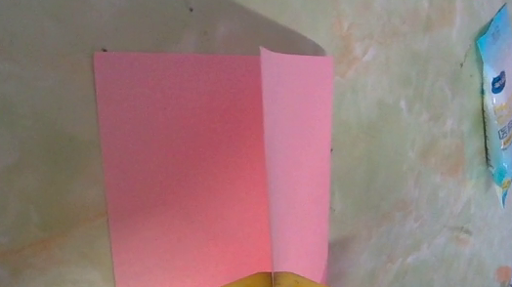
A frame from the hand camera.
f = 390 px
Is the paper at x=206, y=213 within 50 millimetres of the gripper's line of approach?
Yes
Tell me the along-axis distance from the gripper's tips to the packet.
About 245 millimetres
would 60 millimetres of forward travel leave the gripper short of the paper at x=206, y=213
No
For alignment with the packet, would you move the gripper left or right?
Right
